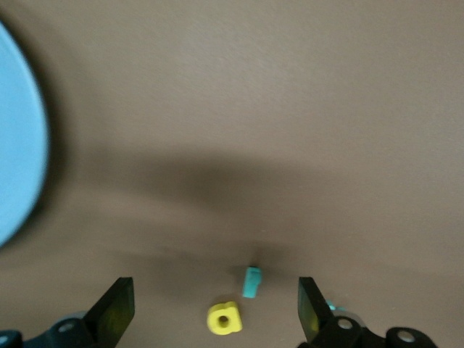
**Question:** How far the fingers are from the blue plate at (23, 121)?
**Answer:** It's 6.4 in.

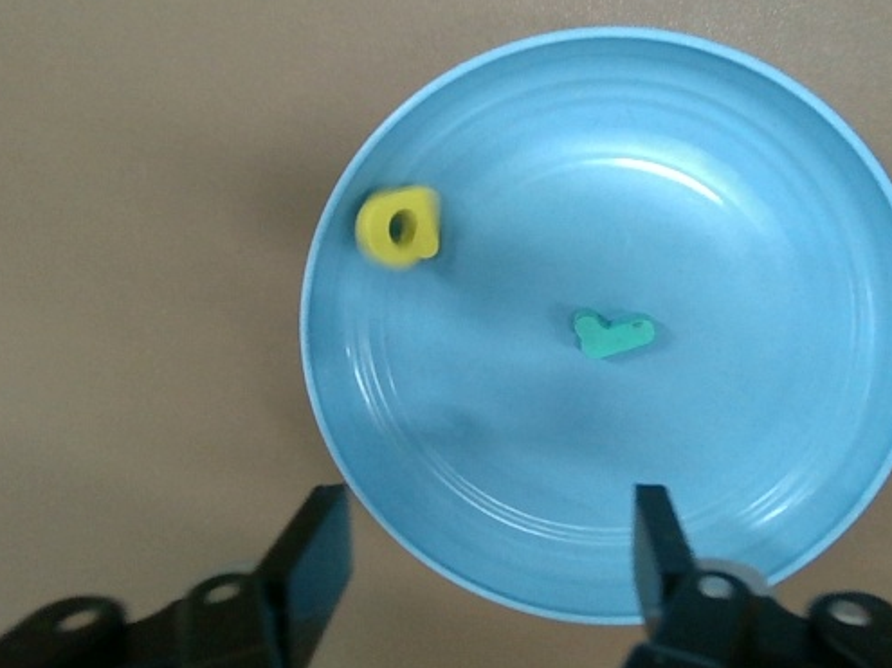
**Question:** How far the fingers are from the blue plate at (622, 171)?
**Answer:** It's 4.6 in.

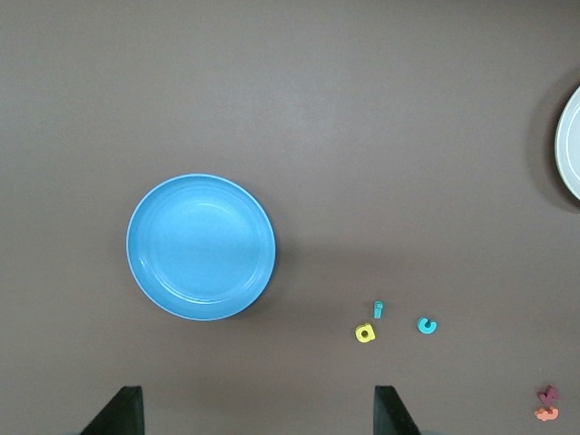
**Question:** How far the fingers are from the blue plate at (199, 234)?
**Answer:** It's 15.5 in.

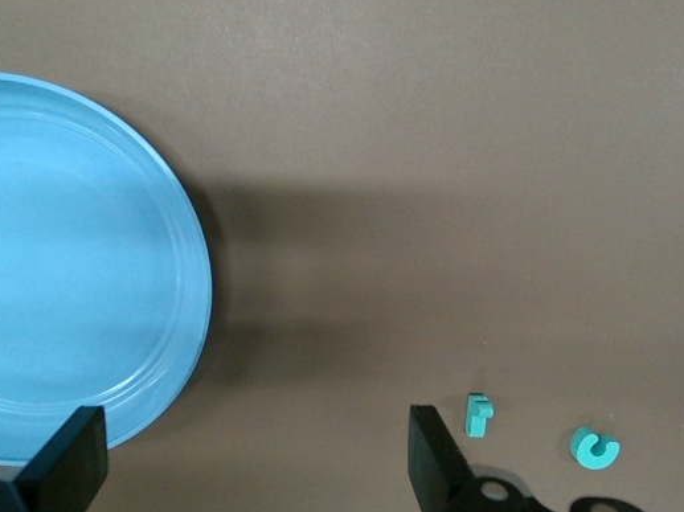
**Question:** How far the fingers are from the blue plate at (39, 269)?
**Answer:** It's 6.4 in.

